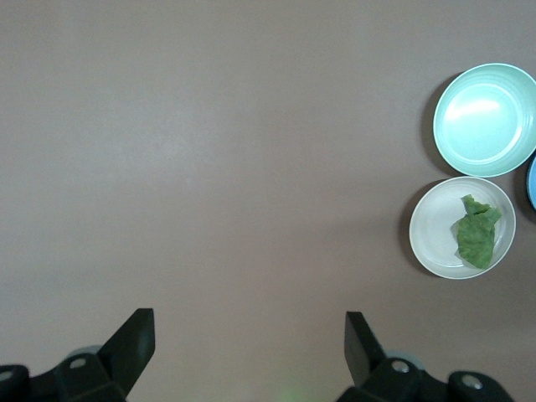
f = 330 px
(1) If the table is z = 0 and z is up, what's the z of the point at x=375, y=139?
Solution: It's 0.000 m up.
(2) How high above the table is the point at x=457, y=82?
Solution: Its height is 0.018 m.
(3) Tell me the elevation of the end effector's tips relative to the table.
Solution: The drop is 0.466 m.
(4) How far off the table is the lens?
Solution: The camera is at 0.619 m.
